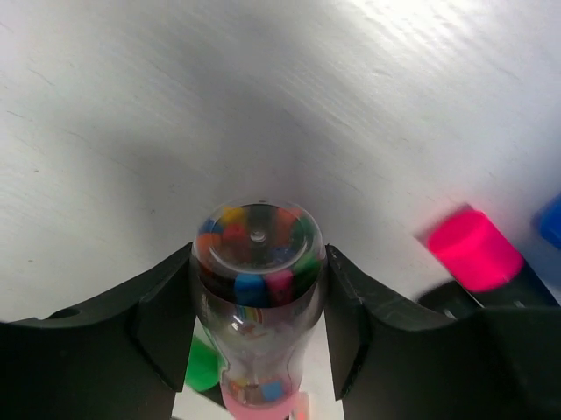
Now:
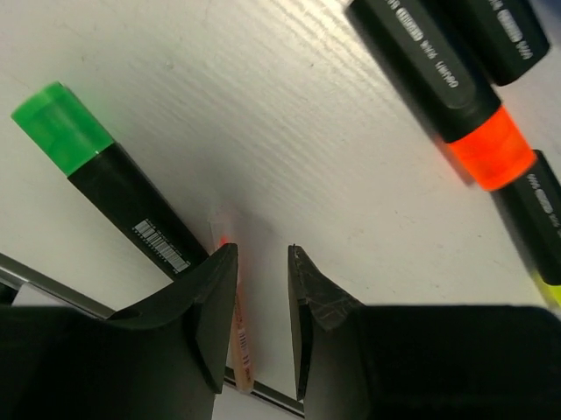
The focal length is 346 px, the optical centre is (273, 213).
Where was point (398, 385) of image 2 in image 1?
on the gripper
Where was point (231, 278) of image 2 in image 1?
on the gripper
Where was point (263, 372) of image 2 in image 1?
out of view
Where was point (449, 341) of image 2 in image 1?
on the gripper
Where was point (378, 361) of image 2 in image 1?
on the gripper
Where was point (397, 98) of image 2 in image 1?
hidden
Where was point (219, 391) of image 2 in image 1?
on the gripper
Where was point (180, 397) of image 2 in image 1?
on the gripper
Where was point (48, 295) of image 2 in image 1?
out of view
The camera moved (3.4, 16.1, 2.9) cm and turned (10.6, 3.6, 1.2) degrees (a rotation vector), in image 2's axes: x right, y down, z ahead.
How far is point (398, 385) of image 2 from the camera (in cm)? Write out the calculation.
Same point in image 1: it moves with the camera, so can't triangulate
Depth by eye: about 3.0 cm
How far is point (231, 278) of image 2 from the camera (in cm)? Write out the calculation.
Same point in image 1: it moves with the camera, so can't triangulate
Depth by eye: about 13.0 cm
